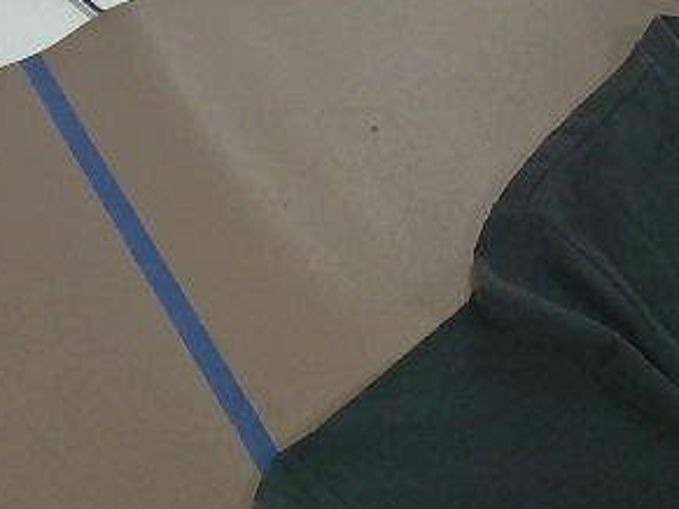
### the depth at the spot at pixel (x=103, y=468), in mm?
436 millimeters

### How far is the spot at pixel (x=236, y=477) from me, looking through this camera, in mm?
435 millimeters

### What's the distance to the spot at pixel (x=568, y=372) from the camera position, in mm?
455 millimeters

### Estimate the camera's range to the spot at pixel (x=344, y=19). Answer in mm.
548 millimeters

### What's the depth to the spot at pixel (x=596, y=138), in mm?
506 millimeters

### Let me check the distance from the spot at pixel (x=568, y=372) to the spot at pixel (x=596, y=138). Answer in mm.
120 millimeters

